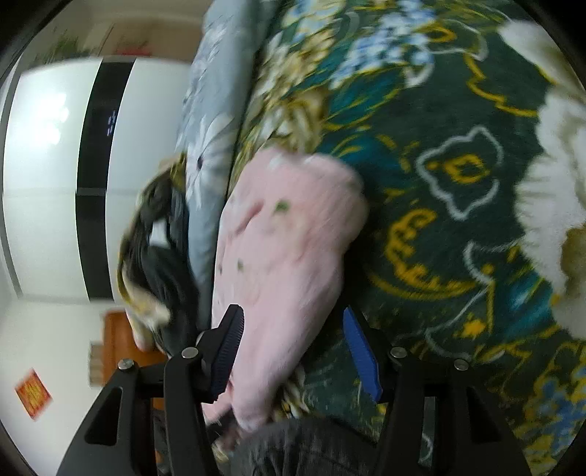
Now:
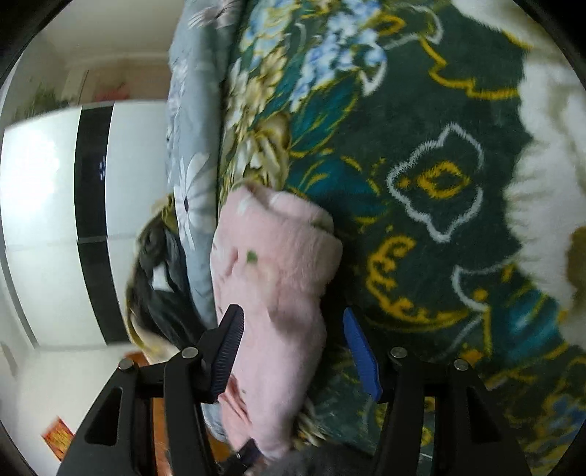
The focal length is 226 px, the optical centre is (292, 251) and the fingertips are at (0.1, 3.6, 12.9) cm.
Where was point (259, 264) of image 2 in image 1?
[290, 212]
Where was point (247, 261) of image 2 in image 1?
[275, 210]
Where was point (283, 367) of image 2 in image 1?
[291, 323]
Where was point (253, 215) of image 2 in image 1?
[286, 170]
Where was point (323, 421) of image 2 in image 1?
[313, 391]
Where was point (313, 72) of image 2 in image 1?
[360, 58]
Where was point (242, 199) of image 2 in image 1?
[274, 156]
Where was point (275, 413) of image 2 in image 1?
[267, 376]
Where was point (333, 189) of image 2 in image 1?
[364, 162]
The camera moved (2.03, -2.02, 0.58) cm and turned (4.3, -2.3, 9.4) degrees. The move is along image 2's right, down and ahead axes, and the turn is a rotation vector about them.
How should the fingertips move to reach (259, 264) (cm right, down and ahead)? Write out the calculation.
In image 1: (290, 212)
Lens distortion: small
Corrected for the turn = (290, 212) rotated by (-4.3, 2.3, -9.4) degrees = (294, 229)
Disparity in x = 294 − 259 = 35 px
Pixels from centre = 294 − 292 = 2 px
Depth = (focal length × move right − pixels from centre × move ahead) ÷ disparity = (226 × 2.03 − 2 × 0.58) ÷ 35 = (458.78 − 1.16) ÷ 35 = 457.62 ÷ 35 = 13.1 cm
Right of the camera = (x − centre x) × depth ÷ focal length = (259 − 292) × 13.1 ÷ 226 = -1.9 cm
Down from the camera = (y − centre y) × depth ÷ focal length = (264 − 251) × 13.1 ÷ 226 = 0.8 cm
From the fingertips = (right, down, depth) − fingertips = (-1.9, 0.8, 13.1) − (0.1, 3.6, 12.9) = (-2.0, -2.8, 0.2) cm
Would closing now pinch that exact spot? no
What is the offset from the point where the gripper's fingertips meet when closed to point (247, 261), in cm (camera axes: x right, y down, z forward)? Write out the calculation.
In image 1: (275, 210)
Lens distortion: small
Corrected for the turn = (275, 210) rotated by (-4.3, 2.3, -9.4) degrees = (279, 230)
Disparity in x = 279 − 247 = 32 px
Pixels from centre = 279 − 292 = -13 px
Depth = (focal length × move right − pixels from centre × move ahead) ÷ disparity = (226 × 2.03 − (-13) × 0.58) ÷ 32 = (458.78 − (-7.54)) ÷ 32 = 466.32 ÷ 32 = 14.6 cm
Right of the camera = (x − centre x) × depth ÷ focal length = (247 − 292) × 14.6 ÷ 226 = -2.9 cm
Down from the camera = (y − centre y) × depth ÷ focal length = (261 − 251) × 14.6 ÷ 226 = 0.6 cm
From the fingertips = (right, down, depth) − fingertips = (-2.9, 0.6, 14.6) − (0.1, 3.6, 12.9) = (-3.0, -3.0, 1.7) cm
Would closing now pinch that exact spot? no
